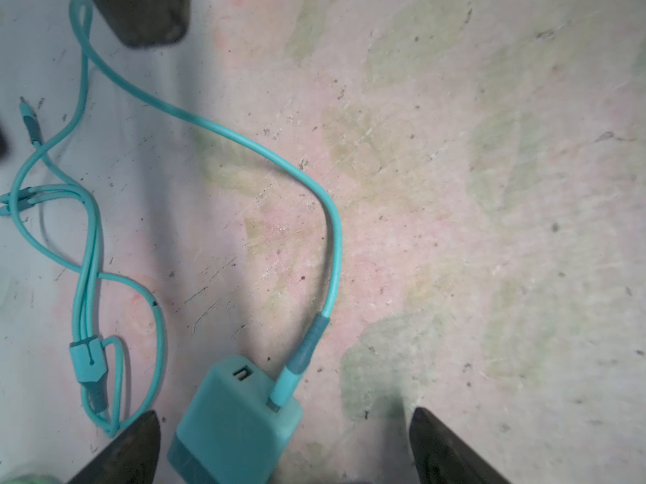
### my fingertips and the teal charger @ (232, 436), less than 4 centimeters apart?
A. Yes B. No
A.

